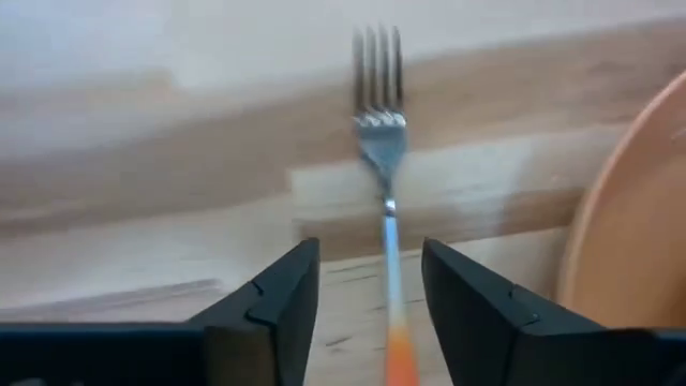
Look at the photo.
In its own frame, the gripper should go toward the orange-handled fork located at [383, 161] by 0.3 inches to the right and 0.6 inches up.
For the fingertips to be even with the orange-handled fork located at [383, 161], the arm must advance 2.5 inches.
